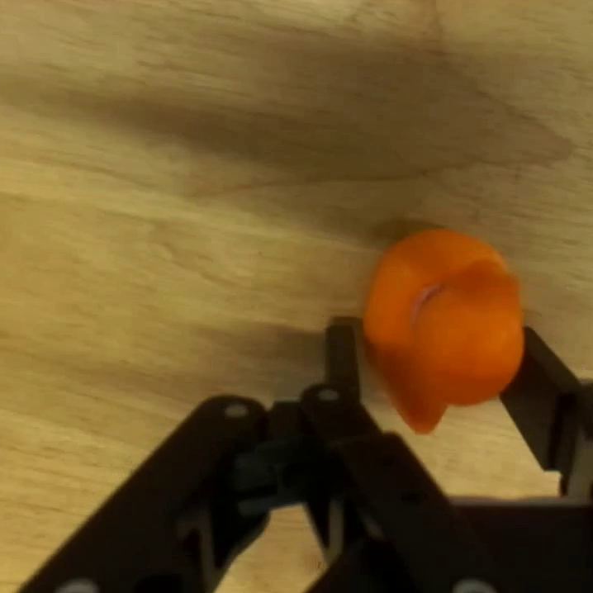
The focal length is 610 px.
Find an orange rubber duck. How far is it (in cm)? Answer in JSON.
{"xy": [443, 310], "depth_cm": 13.6}
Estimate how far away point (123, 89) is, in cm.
15.5
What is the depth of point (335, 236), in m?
0.17
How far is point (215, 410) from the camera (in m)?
0.12
